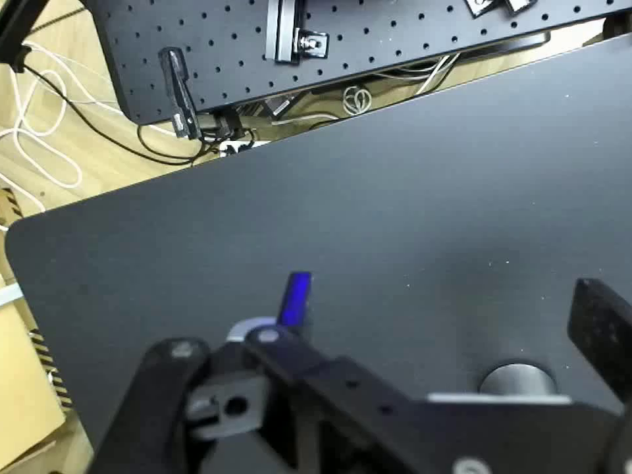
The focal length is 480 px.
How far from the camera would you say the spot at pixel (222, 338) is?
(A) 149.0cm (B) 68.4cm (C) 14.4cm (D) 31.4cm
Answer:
B
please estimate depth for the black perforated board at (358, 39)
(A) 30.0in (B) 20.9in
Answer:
B
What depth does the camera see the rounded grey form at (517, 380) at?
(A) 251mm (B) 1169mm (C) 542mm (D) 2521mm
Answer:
C
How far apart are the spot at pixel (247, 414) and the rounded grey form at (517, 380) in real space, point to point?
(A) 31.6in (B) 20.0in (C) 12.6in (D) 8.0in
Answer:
B
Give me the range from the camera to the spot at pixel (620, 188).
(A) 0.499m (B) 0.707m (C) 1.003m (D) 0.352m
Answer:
A
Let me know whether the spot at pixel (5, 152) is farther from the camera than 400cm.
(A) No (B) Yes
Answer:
A
